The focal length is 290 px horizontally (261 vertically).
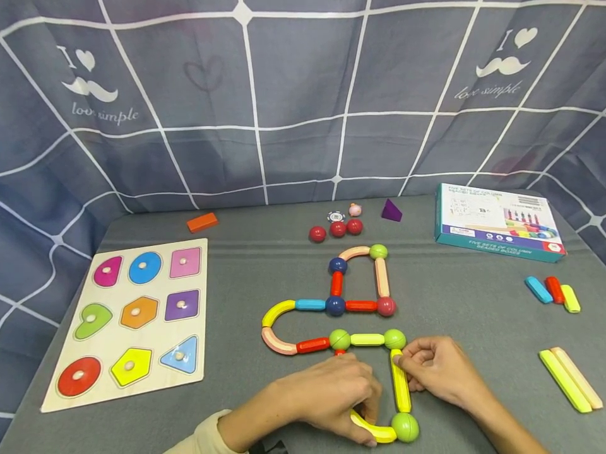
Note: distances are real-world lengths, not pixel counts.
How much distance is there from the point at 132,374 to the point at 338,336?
0.317 metres

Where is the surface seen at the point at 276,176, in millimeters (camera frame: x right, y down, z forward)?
(-54, -117, 609)

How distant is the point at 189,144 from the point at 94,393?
0.450 m

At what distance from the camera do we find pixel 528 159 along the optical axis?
2.015 ft

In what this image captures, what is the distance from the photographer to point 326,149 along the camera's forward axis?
22.43 inches

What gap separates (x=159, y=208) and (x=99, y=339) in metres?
0.313

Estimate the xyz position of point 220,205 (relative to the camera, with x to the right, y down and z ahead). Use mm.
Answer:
(-186, -55, 666)

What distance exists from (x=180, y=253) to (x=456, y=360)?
0.513 meters

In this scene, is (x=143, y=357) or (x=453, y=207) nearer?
(x=143, y=357)

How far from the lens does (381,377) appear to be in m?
0.432

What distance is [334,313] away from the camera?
492 mm

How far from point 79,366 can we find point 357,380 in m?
0.422

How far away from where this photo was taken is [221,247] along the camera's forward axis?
598 mm

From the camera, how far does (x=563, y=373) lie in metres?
0.411

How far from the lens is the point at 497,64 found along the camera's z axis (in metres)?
0.443

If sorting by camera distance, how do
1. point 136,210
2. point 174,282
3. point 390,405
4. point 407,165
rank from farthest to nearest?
point 136,210
point 407,165
point 174,282
point 390,405

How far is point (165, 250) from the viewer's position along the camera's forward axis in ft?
1.950

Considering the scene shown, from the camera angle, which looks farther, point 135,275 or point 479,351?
point 135,275

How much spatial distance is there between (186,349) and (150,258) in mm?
224

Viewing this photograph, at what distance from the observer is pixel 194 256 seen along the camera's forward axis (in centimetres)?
58.5

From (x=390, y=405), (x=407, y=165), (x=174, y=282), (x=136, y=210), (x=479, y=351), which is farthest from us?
(x=136, y=210)

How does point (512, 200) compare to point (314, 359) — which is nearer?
point (314, 359)

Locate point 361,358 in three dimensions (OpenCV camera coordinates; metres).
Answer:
(0.091, 0.226, 0.448)
